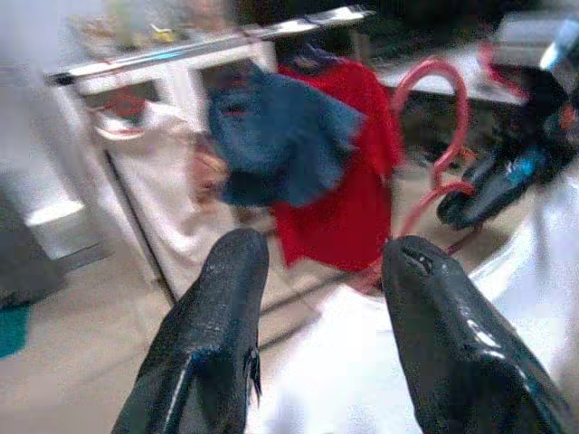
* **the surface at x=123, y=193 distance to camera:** 83.3 centimetres
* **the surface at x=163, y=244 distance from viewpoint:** 90.0 centimetres
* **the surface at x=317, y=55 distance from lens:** 93.6 centimetres
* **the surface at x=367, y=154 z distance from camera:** 96.3 centimetres
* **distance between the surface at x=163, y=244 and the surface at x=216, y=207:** 18.6 centimetres
